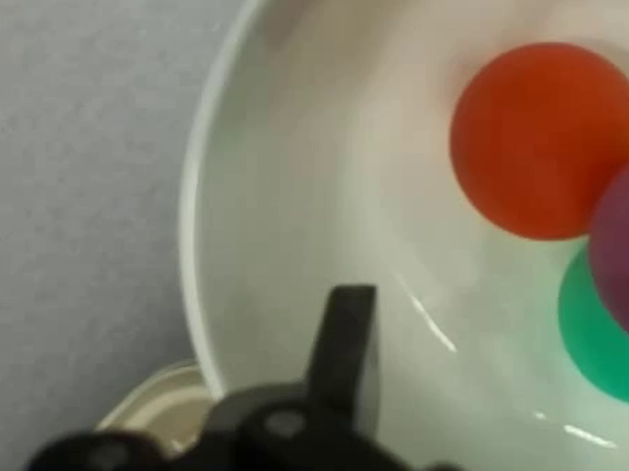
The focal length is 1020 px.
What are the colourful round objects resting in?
A large white bowl
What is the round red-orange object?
A ball
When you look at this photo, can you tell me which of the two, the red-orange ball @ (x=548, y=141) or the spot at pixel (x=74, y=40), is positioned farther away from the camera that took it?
The spot at pixel (x=74, y=40), it's more distant.
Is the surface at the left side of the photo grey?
Yes, the surface on the left is grey.
